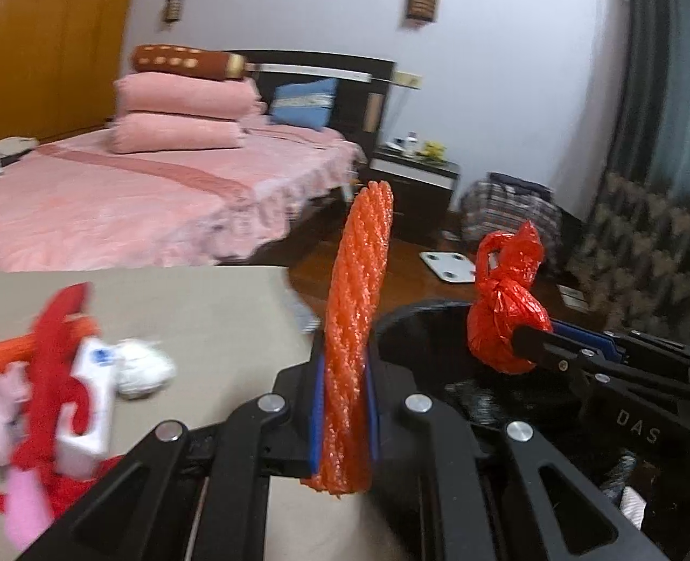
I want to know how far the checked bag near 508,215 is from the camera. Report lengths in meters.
That's 1.730 meters.

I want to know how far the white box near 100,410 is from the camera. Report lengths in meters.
That's 0.168 meters.

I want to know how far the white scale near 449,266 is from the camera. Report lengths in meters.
That's 1.694 meters.

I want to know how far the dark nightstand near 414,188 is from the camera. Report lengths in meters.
That's 1.740 meters.

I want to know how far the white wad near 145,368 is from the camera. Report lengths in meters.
That's 0.230 meters.

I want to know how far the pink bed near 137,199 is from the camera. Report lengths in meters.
That's 0.720 meters.

